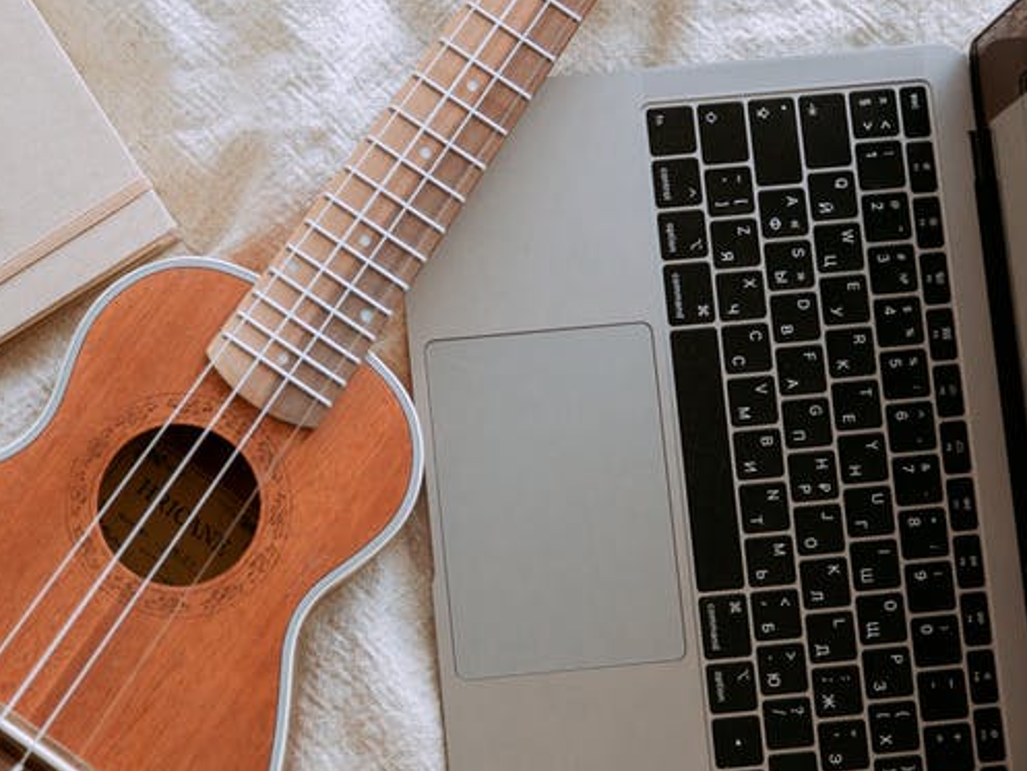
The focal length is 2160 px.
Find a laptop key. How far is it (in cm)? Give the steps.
Location: (705, 461)
Opposite edges: (691, 329), (720, 590)
Apparent size = sqrt((720 - 691)**2 + (590 - 329)**2) = 263 px
Actual size ~ 9.1 cm
Distance = focal length * actual size / apparent size = 2160 * 9.1 / 263 = 74.7 cm
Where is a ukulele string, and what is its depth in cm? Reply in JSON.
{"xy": [215, 418], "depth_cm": 73.0}
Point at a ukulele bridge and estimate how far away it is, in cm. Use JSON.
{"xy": [5, 757], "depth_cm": 70.8}
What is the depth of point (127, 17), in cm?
79.7
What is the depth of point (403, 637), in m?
0.76
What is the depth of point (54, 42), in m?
0.78
